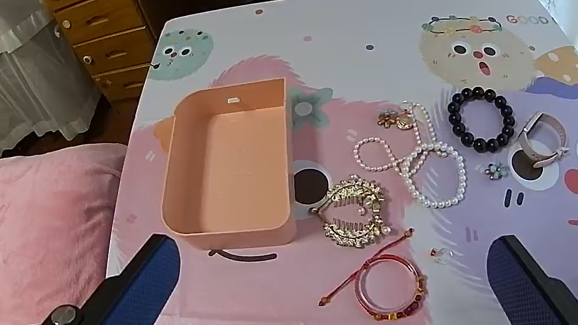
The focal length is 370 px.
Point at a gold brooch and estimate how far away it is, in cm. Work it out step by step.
Pixel: (359, 192)
Opposite edges: (324, 230), (384, 196)
Size in pixels = √((384 − 324)² + (230 − 196)²) = 69 px
Physical size ≈ 6.7 cm
Distance from the camera = focal length × physical size / size in pixels = 370 × 6.7 / 69 = 35.9 cm
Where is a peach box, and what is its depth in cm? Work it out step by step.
Pixel: (227, 192)
Opposite edges: (166, 168), (289, 161)
Size in pixels = √((289 − 166)² + (168 − 161)²) = 123 px
Physical size ≈ 13.3 cm
Distance from the camera = focal length × physical size / size in pixels = 370 × 13.3 / 123 = 40.0 cm
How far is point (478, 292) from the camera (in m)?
0.30
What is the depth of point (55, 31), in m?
0.97
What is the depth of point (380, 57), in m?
0.48
